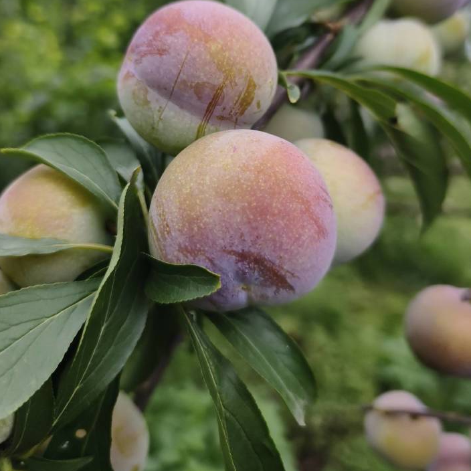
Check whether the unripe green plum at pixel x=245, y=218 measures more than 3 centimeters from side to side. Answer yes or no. Yes.
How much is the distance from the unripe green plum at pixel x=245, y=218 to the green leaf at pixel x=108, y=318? 4.3 centimeters.
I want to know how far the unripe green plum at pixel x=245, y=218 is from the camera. 18.7 centimeters.
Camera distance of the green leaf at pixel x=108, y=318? 18.8 centimeters.
